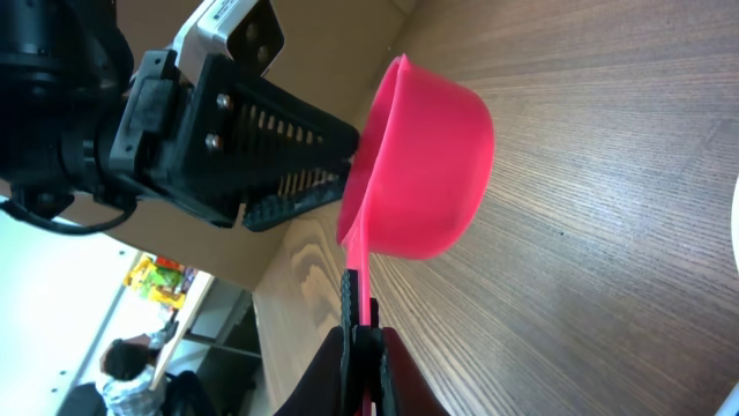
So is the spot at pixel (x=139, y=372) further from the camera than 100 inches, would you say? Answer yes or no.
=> No.
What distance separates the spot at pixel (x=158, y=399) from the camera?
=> Approx. 79.5 inches.
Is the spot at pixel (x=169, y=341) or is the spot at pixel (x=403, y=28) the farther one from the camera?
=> The spot at pixel (x=169, y=341).
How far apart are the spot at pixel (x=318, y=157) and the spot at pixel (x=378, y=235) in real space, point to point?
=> Approx. 2.3 inches.
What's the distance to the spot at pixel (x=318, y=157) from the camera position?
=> Approx. 7.0 inches.
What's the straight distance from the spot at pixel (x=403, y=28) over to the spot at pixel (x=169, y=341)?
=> Approx. 79.5 inches.
